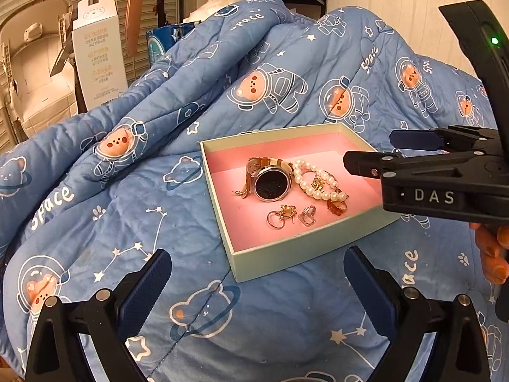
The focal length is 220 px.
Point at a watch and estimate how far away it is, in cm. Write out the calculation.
Position in the image: (267, 176)
Edges: (245, 175), (291, 183)
Span in the image = sqrt((291 - 245)^2 + (183 - 175)^2) = 47 px
Real span: about 4.9 cm
Distance = focal length * real span / span in the image = 220 * 4.9 / 47 = 22.9 cm
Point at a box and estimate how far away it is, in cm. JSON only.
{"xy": [259, 249], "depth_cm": 13.8}
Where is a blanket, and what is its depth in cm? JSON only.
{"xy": [75, 208], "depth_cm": 17.4}
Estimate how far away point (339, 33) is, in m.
0.27
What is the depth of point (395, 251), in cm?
18.3
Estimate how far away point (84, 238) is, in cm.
16.3
